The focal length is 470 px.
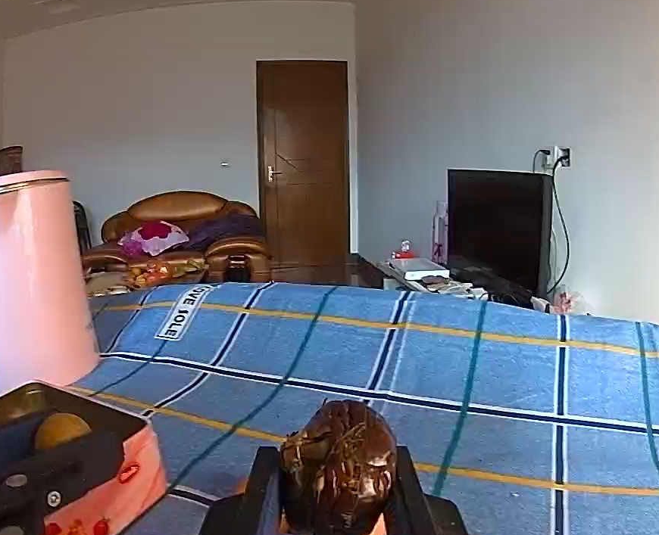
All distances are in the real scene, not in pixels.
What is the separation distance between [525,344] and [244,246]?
3.19 m

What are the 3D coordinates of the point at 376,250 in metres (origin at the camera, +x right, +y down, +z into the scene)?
(0.410, -0.148, 4.045)

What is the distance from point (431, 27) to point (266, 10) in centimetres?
217.5

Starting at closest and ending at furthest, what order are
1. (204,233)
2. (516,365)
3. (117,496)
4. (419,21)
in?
(117,496)
(516,365)
(419,21)
(204,233)

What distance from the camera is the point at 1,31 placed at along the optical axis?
333.5cm

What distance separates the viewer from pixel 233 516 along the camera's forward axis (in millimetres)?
82

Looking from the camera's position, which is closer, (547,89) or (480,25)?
(547,89)

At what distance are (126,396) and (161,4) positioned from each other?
181.78 inches

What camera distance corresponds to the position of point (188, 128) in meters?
4.14

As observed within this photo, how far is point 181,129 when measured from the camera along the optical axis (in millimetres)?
4124

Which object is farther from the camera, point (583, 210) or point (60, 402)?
point (583, 210)

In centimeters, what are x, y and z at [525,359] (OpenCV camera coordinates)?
(16.7, 7.4, 36.6)

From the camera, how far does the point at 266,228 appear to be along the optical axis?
14.755 feet

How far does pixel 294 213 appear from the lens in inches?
178.57

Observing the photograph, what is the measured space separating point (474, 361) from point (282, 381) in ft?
0.55

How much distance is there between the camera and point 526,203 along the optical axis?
1568 millimetres

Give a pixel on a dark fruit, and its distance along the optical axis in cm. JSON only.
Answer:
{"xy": [338, 479], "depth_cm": 9.0}

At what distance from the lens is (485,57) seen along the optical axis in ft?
6.71
